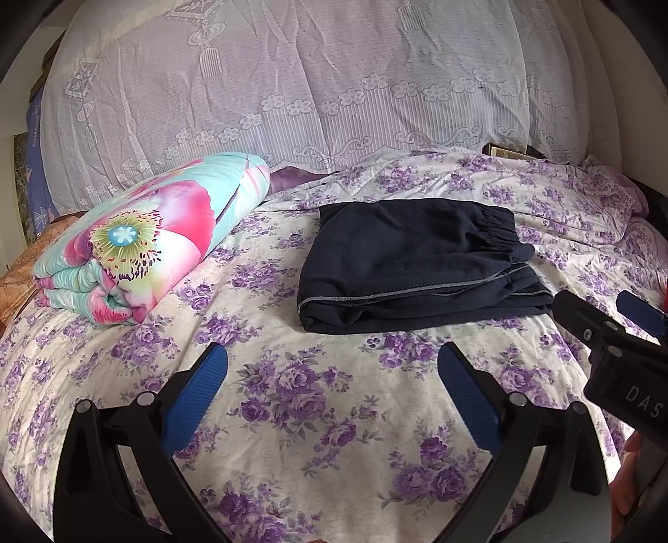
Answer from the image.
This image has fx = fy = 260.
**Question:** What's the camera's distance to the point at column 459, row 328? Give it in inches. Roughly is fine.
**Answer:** ~8 inches

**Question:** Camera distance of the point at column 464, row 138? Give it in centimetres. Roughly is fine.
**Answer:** ~42 centimetres

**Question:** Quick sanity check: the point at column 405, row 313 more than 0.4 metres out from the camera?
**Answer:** No

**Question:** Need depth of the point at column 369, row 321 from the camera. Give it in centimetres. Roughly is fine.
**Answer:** ~22 centimetres

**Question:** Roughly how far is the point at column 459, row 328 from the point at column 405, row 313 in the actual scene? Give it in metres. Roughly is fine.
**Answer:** ~0.05 metres

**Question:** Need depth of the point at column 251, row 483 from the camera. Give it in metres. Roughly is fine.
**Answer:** ~0.11 metres

